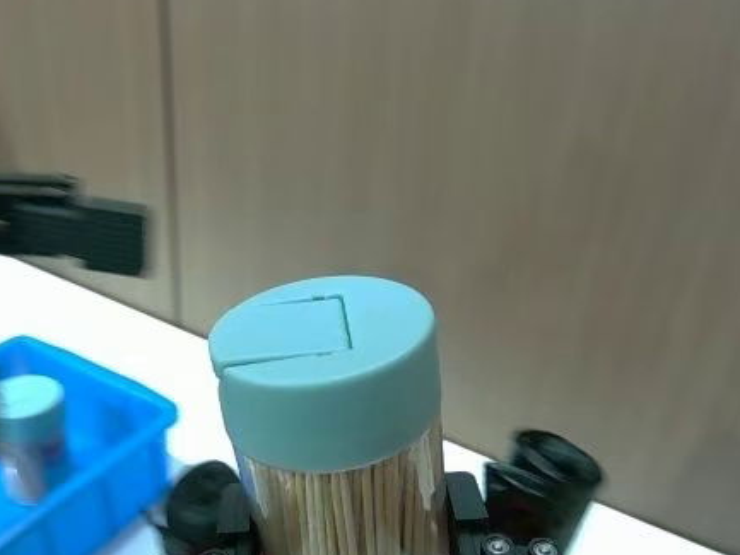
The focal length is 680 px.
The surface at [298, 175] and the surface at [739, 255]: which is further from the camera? The surface at [298, 175].
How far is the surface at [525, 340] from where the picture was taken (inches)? 20.3 inches.
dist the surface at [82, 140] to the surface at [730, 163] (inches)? 22.8 inches.
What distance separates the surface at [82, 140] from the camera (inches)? 26.6 inches.
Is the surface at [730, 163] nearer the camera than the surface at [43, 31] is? Yes.
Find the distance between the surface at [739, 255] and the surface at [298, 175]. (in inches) 12.9 inches.
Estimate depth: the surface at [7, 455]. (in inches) 17.3 inches.
